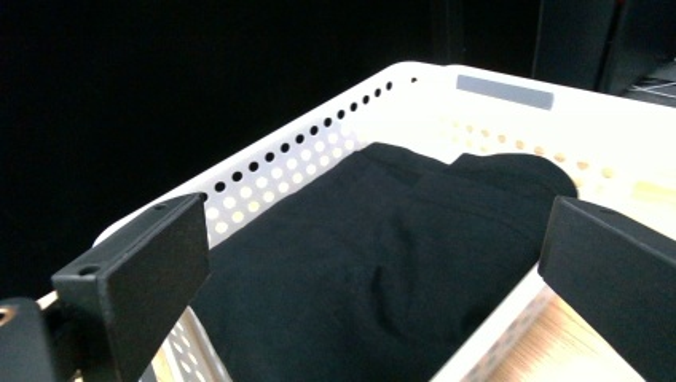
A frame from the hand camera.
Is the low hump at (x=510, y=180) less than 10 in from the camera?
Yes

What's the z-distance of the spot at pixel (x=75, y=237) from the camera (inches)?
Approximately 35.6 in

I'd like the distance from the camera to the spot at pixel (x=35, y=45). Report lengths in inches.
Approximately 27.8 in

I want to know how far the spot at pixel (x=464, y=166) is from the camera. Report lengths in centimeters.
Approximately 23.2 cm

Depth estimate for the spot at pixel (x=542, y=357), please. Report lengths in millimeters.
Approximately 188 mm

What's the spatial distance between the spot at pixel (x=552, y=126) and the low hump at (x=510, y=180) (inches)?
Approximately 3.0 in

